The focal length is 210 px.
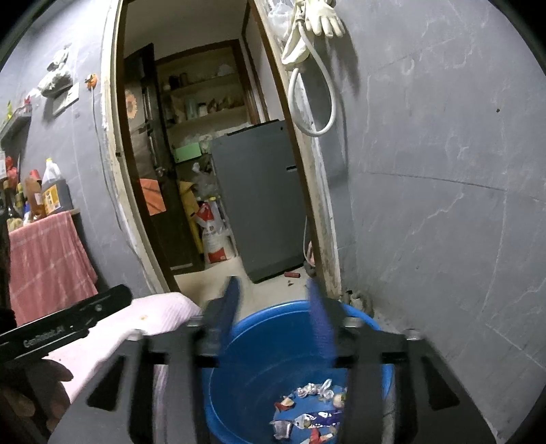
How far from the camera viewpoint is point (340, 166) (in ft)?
2.434

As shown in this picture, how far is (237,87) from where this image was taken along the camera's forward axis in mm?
1687

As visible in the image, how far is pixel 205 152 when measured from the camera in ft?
5.539

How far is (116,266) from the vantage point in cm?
65.7

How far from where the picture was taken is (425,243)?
443mm

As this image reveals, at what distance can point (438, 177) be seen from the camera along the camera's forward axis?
34.8cm

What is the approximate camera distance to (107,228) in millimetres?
620

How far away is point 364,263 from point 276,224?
53.0 cm

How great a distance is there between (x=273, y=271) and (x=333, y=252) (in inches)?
19.26

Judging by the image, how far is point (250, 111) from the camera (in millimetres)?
1730

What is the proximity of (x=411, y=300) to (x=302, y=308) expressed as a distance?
0.452m

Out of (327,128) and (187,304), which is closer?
(187,304)

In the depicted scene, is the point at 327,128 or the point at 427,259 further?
the point at 327,128

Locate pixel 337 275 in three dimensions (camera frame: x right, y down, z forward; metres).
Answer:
(0.290, 0.207, 0.871)

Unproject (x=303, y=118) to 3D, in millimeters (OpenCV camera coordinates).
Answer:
(121, -401, 691)

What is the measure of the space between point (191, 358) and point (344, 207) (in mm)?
801

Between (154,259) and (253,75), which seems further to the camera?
(253,75)
